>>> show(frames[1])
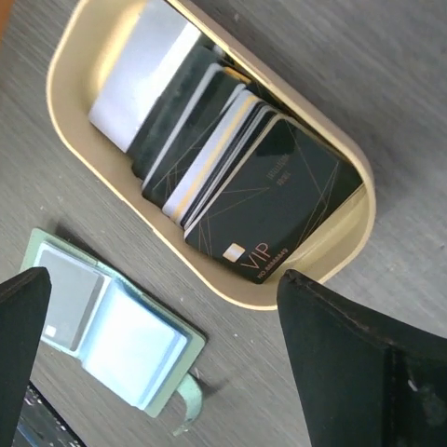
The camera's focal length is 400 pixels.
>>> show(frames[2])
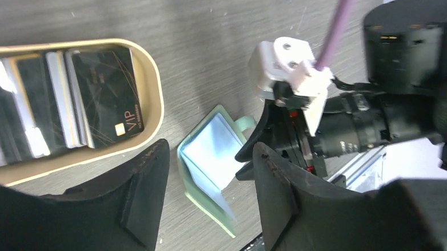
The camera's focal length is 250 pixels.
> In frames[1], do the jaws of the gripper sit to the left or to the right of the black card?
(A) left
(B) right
A
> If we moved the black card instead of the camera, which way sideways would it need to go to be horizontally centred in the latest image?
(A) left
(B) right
B
